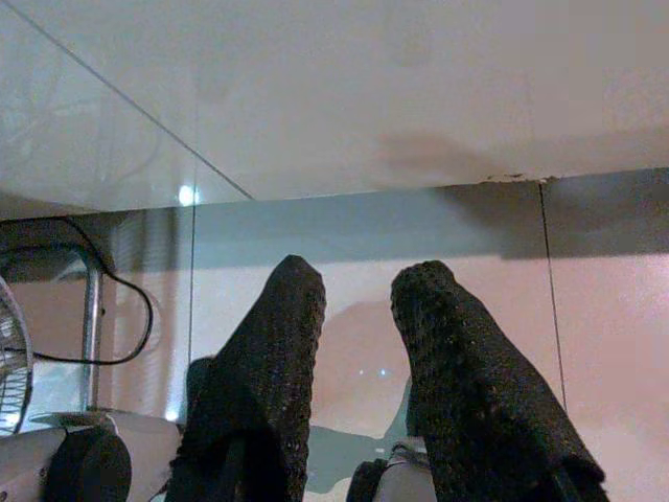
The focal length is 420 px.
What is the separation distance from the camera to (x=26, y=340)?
0.579 meters

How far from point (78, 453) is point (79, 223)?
0.548 metres

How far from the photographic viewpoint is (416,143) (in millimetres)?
400

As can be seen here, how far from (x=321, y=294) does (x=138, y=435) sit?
0.427 metres

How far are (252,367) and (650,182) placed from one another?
26.99 inches

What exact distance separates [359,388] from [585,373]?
31.5 centimetres

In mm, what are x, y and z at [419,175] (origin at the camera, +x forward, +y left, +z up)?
(493, -102, 86)

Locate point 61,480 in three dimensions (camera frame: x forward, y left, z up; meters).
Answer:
(0.327, 0.211, -0.180)

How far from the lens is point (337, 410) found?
647mm

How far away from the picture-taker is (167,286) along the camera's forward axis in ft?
2.385

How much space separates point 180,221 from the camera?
737 millimetres

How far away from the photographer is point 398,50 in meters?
0.264

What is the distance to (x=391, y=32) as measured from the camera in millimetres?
248

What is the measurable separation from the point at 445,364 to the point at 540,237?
1.930 feet

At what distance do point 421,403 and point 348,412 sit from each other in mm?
600

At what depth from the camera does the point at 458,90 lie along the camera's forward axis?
1.017 feet

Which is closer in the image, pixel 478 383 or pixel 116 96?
pixel 478 383

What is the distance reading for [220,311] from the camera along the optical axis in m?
0.702

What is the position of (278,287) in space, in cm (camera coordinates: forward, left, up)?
(8.5, 1.1, -0.8)

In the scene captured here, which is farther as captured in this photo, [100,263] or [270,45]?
[100,263]

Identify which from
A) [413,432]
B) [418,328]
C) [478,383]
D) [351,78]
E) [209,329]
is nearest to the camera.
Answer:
[478,383]

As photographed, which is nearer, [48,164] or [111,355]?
[48,164]

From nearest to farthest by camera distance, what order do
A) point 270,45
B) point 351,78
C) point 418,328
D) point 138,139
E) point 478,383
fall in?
point 478,383, point 418,328, point 270,45, point 351,78, point 138,139
